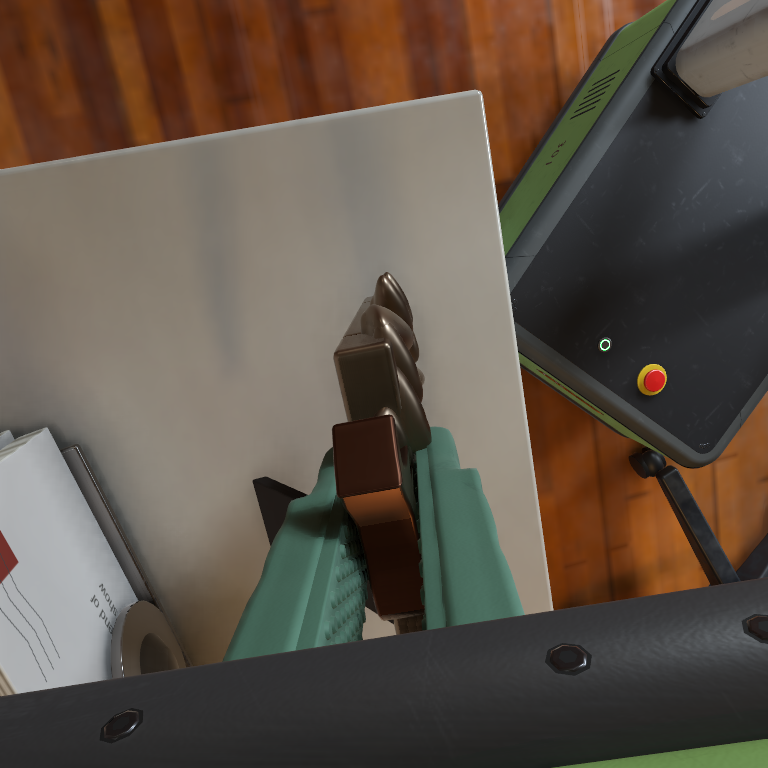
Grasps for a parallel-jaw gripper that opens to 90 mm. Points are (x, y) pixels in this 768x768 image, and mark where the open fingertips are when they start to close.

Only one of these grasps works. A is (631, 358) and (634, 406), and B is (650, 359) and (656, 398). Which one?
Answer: B

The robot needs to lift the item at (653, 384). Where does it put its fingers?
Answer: [[644, 397], [658, 362]]

